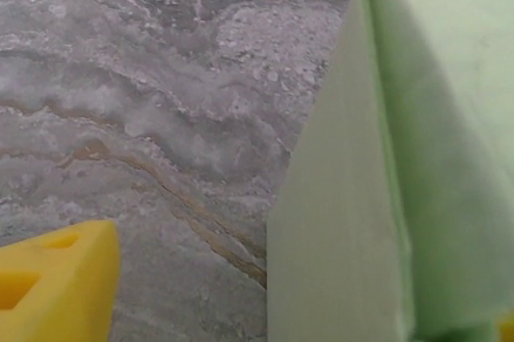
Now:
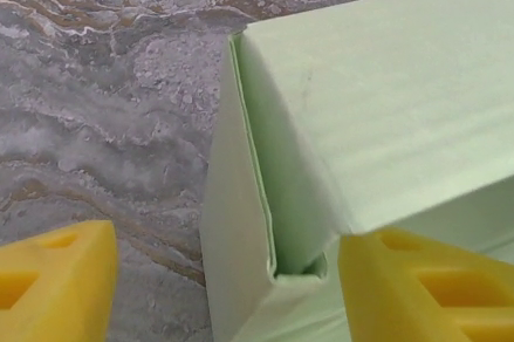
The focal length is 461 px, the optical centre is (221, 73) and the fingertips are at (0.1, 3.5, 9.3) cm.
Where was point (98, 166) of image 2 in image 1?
[166, 136]
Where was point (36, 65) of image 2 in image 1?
[116, 21]
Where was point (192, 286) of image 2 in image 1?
[253, 286]
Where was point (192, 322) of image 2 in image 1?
[248, 327]
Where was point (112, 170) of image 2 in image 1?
[181, 142]
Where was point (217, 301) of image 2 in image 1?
[279, 311]
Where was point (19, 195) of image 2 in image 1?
[81, 153]
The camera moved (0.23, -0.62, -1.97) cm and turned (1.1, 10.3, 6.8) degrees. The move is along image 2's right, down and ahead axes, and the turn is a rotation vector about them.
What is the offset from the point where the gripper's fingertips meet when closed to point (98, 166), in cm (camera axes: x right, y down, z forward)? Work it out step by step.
Match in image 1: (166, 136)
Lens distortion: small
Corrected for the turn = (166, 136) rotated by (-1.1, -10.3, -6.8) degrees = (88, 159)
Shift in x = 88 - 98 = -10 px
Pixels from centre = 88 - 221 = -133 px
Depth = (focal length * move right - pixels from centre * move ahead) / shift = (461 * 0.23 - (-133) * (-1.97)) / (-10) = (106.03 - 262.01) / (-10) = -155.98 / (-10) = 15.6 cm
Right of the camera = (x - centre x) * depth / focal length = (98 - 221) * 15.6 / 461 = -4.2 cm
Down from the camera = (y - centre y) * depth / focal length = (166 - 73) * 15.6 / 461 = 3.1 cm
From the fingertips = (right, down, depth) - fingertips = (-4.2, 3.1, 15.6) - (0.1, 3.5, 9.3) = (-4.3, -0.4, 6.3) cm
Between the fingers? no
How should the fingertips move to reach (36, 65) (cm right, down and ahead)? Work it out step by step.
Match in image 1: (116, 21)
Lens distortion: small
Corrected for the turn = (116, 21) rotated by (-1.1, -10.3, -6.8) degrees = (19, 46)
Shift in y = 46 - 65 = -19 px
Pixels from centre = 46 - 73 = -27 px
Depth = (focal length * move down - pixels from centre * move ahead) / shift = (461 * (-0.62) - (-27) * (-1.97)) / (-19) = (-285.82 - 53.19) / (-19) = -339.01 / (-19) = 17.8 cm
Right of the camera = (x - centre x) * depth / focal length = (36 - 221) * 17.8 / 461 = -7.1 cm
Down from the camera = (y - centre y) * depth / focal length = (65 - 73) * 17.8 / 461 = -0.3 cm
From the fingertips = (right, down, depth) - fingertips = (-7.1, -0.3, 17.8) - (0.1, 3.5, 9.3) = (-7.2, -3.8, 8.5) cm
Between the fingers? no
